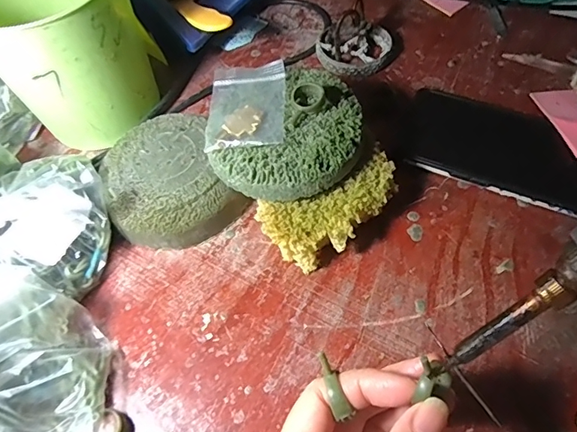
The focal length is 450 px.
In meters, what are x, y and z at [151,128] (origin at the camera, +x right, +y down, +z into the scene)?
(-0.101, -0.065, 0.335)

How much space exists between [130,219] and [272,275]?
0.334 feet

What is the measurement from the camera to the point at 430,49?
1.339 feet

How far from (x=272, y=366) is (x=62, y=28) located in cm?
24.6

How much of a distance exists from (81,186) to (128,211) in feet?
0.113

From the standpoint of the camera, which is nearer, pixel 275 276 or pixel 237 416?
pixel 237 416

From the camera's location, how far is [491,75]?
1.258 ft

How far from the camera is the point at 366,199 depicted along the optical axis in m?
0.288

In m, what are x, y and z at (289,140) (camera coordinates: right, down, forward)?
(0.001, -0.048, 0.280)

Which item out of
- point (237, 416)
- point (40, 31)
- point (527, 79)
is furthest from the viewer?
point (527, 79)

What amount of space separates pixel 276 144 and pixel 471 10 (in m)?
0.293

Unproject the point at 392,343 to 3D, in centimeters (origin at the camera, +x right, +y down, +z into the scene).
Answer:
(6.3, 7.8, 26.7)

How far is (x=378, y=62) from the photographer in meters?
0.387

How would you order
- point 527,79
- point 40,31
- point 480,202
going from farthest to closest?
point 527,79 → point 480,202 → point 40,31

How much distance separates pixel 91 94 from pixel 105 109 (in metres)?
0.017

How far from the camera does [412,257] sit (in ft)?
0.973

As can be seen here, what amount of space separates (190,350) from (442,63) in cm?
31.9

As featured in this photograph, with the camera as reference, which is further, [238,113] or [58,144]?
[58,144]

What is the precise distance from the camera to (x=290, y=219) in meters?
0.285

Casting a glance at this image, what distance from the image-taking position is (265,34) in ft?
1.448

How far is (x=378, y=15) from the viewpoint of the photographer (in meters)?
0.441

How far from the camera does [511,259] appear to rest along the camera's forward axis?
288 millimetres

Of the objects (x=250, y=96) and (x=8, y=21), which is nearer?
(x=250, y=96)
